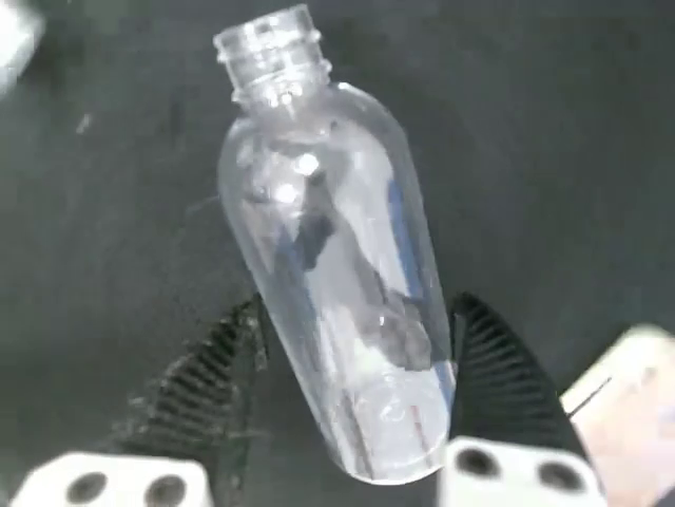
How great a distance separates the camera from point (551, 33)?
0.393ft

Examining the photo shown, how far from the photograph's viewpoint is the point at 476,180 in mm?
132

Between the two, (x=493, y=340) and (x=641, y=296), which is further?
(x=641, y=296)

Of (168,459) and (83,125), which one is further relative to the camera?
(83,125)

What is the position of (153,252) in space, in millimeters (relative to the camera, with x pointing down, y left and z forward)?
(0, 52, 129)

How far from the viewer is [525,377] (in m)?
0.10

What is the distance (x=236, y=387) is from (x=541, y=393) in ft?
0.20

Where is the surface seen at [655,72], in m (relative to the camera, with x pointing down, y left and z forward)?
(-0.048, -0.083, 0.127)

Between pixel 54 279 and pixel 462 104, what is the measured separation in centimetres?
11.8

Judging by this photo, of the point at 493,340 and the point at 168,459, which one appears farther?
the point at 493,340

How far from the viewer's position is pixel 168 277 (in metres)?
0.13

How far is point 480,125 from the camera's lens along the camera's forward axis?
4.99 inches

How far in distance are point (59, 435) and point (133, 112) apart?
0.341 ft

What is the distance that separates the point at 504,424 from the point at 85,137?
0.11 meters

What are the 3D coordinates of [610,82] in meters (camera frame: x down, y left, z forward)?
(-0.045, -0.070, 0.127)

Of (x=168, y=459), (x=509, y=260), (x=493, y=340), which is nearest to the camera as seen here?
(x=168, y=459)

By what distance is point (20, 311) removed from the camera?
13.1 cm

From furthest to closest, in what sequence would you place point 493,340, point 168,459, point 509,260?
point 509,260 > point 493,340 > point 168,459

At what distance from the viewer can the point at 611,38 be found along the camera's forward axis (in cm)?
12.2

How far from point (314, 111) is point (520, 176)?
0.203 feet

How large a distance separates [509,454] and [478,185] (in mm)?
76

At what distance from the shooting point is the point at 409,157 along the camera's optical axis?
0.13m

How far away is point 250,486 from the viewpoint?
16.6 centimetres
